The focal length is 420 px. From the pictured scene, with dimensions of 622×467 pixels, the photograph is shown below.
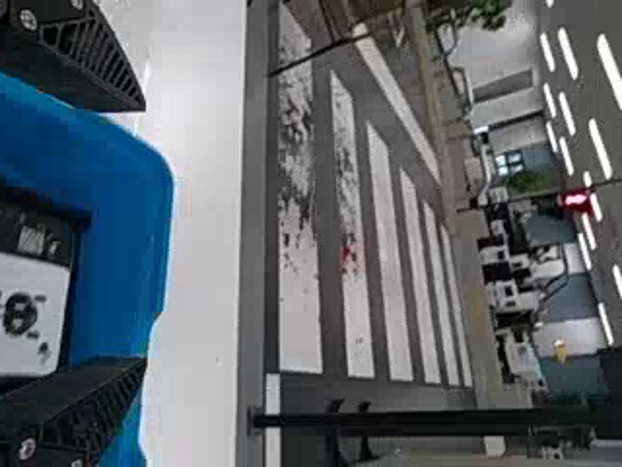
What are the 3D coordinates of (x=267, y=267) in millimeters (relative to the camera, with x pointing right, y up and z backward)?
(-200, -153, -1903)

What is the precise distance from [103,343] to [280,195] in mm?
1899

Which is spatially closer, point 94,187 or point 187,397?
point 94,187

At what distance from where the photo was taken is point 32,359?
0.239 metres

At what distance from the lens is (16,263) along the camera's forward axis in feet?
0.806

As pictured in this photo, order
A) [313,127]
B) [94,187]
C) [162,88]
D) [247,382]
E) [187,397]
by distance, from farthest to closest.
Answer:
[313,127]
[247,382]
[162,88]
[187,397]
[94,187]

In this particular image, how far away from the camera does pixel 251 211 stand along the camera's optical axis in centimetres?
189.0

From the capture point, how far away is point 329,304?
2.363 metres

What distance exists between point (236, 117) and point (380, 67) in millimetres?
4393

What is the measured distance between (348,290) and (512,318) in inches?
184.65

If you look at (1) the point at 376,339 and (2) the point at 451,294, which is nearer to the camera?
(1) the point at 376,339

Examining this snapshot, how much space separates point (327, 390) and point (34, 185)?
2.053m

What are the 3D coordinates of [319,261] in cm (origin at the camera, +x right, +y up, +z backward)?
(4.5, -15.8, -237.7)

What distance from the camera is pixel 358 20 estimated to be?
249.4 centimetres

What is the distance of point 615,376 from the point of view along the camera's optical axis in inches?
47.69

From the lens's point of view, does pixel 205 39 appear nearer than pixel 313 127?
Yes

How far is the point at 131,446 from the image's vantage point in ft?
0.808

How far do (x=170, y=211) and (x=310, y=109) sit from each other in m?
2.525

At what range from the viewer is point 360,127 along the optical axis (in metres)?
3.516

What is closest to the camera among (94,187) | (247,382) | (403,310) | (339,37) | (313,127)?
(94,187)

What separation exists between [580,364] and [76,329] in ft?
23.151

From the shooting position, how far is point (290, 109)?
2.461 m

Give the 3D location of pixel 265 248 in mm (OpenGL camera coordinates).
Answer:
(-212, -66, -1926)
